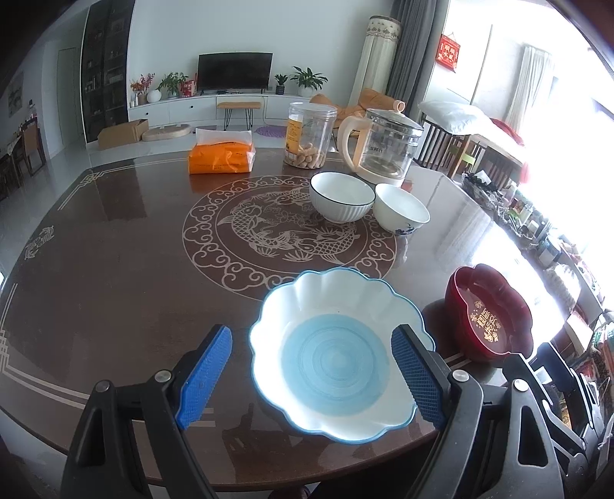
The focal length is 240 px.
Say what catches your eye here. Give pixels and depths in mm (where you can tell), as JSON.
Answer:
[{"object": "orange tissue pack", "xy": [221, 156], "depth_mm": 448}, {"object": "glass kettle", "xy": [384, 144]}, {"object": "dark round table", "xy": [115, 269], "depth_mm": 257}, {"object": "ribbed white bowl", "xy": [342, 196]}, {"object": "blue-flowered bowl", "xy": [401, 207]}]

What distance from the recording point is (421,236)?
0.432 m

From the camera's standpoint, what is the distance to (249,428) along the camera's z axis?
0.174 meters

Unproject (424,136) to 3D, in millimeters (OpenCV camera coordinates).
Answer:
(1202, -1355, 2021)

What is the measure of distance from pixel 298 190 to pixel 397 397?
403 mm

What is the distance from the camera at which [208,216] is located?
364 mm

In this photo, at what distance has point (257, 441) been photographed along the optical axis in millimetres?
167

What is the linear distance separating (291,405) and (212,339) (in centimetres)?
11.5

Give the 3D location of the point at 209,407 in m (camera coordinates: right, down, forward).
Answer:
(-0.096, 0.135, 0.180)

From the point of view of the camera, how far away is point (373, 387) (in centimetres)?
21.0

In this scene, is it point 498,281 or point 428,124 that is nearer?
point 498,281

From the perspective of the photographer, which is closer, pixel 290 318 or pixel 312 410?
pixel 312 410

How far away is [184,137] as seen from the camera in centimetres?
196.1

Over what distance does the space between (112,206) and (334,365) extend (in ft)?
1.638

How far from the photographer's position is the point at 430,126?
6.210 feet

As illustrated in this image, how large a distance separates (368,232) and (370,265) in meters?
0.085

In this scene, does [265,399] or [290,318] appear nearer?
[265,399]

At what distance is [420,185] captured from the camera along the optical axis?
24.73 inches
